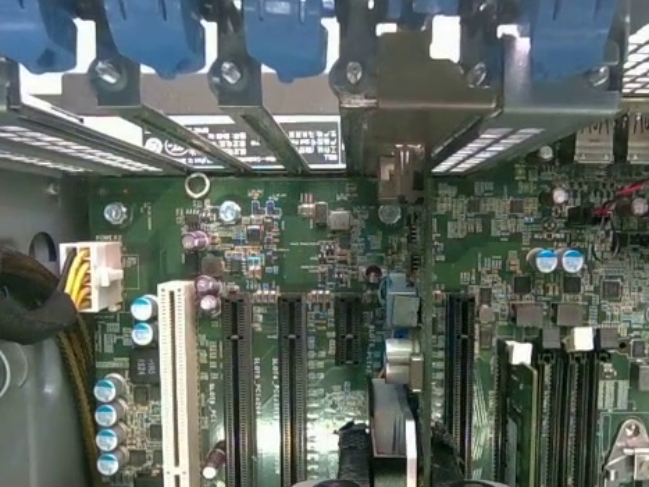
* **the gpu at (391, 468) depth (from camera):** 12.3 centimeters
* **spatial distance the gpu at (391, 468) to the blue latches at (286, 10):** 9.7 centimeters
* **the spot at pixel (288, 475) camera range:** 20.3 centimeters
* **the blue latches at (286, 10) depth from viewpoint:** 7.9 centimeters
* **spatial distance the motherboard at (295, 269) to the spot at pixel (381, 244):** 3.3 centimeters
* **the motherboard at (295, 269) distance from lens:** 20.2 centimeters
